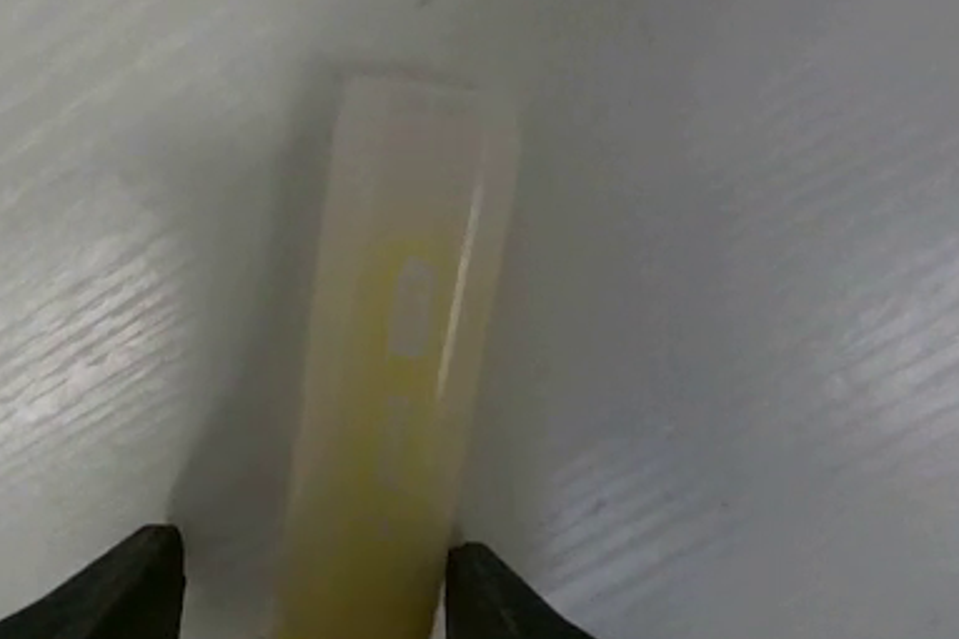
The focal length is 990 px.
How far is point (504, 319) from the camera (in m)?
0.138
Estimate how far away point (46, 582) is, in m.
0.156
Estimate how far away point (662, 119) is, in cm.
12.8
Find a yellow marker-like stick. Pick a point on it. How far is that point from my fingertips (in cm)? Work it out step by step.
Where the fingertips would meet: pixel (308, 555), depth ≈ 14.9 cm
Yellow marker-like stick: pixel (424, 154), depth ≈ 12.7 cm
Forward = object depth − fingertip depth = 12.7 − 14.9 = -2.2 cm
Right of the fingertips ≈ 1.6 cm
Down from the fingertips ≈ -5.4 cm
Total distance = √(forward² + right² + down²) = √((-2.2)² + 1.6² + (-5.4)²) = 6.0 cm
